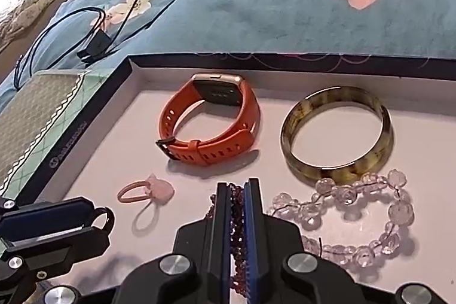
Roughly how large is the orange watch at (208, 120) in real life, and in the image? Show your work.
Actual span ≈ 6.2 cm
Opposite edges: (203, 166), (215, 73)
Span in pixels = √((215 − 203)² + (166 − 73)²) = 94 px
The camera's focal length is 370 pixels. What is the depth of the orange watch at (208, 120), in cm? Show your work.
Depth = focal length × actual span / span in pixels = 370 × 6.2 / 94 = 24.4 cm
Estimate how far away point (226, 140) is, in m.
0.21
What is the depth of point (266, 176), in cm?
20.2
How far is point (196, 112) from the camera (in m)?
0.27
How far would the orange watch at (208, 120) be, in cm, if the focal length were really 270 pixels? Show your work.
Depth = focal length × actual span / span in pixels = 270 × 6.2 / 94 = 17.8 cm
